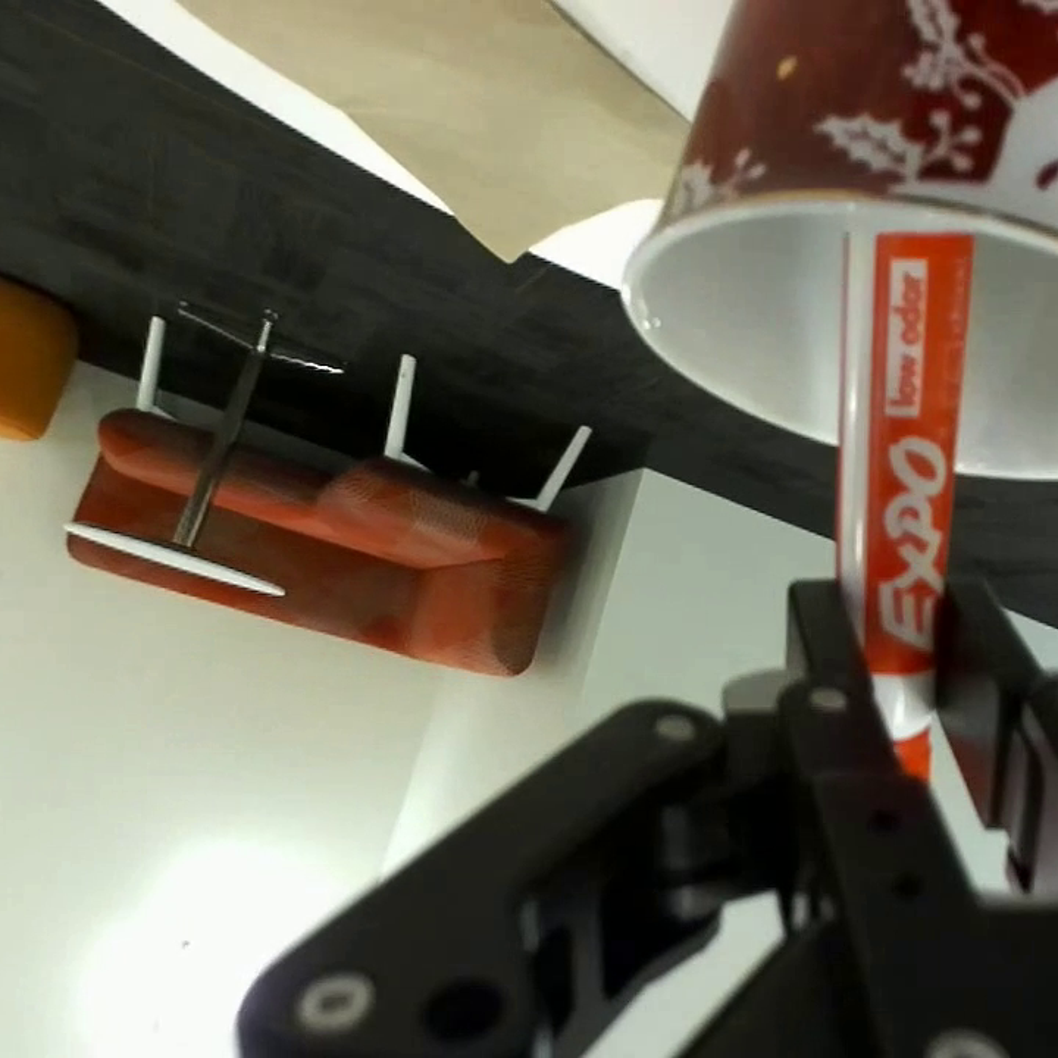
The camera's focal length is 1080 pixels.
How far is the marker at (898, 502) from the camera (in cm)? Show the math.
Actual span ≈ 1.7 cm
Endpoints: (838, 500), (951, 505)
Span in pixels = √((951 - 838)² + (505 - 500)²) = 113 px
Depth = focal length × actual span / span in pixels = 1080 × 1.7 / 113 = 16.2 cm
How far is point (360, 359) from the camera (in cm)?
421.2
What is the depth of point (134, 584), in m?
5.371
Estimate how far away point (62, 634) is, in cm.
523.2
